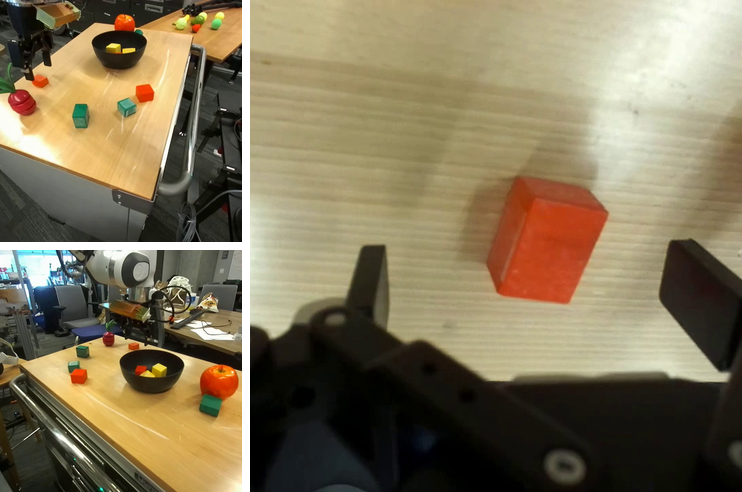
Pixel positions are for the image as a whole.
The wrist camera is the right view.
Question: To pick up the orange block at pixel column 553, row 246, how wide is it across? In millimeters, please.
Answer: 36

